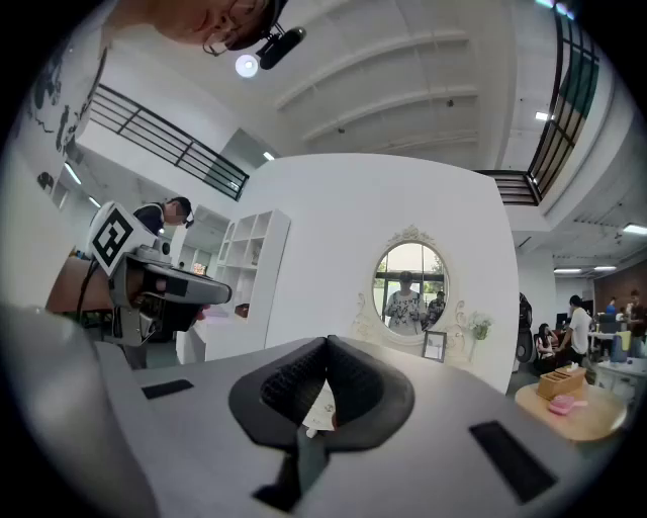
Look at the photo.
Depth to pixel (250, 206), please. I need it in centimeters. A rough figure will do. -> Roughly 267 centimeters.
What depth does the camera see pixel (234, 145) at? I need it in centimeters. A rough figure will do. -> Roughly 331 centimeters.
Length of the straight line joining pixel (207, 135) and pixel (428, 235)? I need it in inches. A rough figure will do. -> Roughly 200 inches.
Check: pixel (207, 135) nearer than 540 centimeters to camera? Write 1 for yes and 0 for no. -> 1
